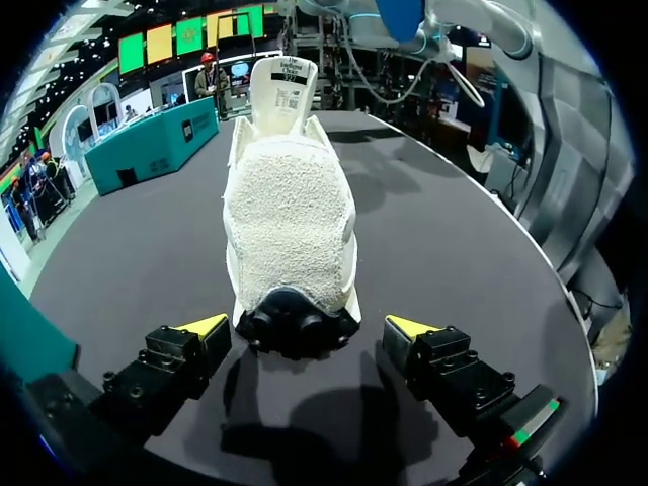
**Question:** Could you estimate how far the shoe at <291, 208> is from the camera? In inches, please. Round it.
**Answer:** Estimated at 4 in.

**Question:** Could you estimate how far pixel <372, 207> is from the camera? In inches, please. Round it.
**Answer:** Estimated at 10 in.

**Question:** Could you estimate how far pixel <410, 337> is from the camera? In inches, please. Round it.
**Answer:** Estimated at 3 in.

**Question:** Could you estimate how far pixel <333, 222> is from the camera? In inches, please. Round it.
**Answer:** Estimated at 4 in.

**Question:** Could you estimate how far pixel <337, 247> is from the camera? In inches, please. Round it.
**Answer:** Estimated at 4 in.

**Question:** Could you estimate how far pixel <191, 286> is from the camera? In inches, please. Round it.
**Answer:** Estimated at 7 in.

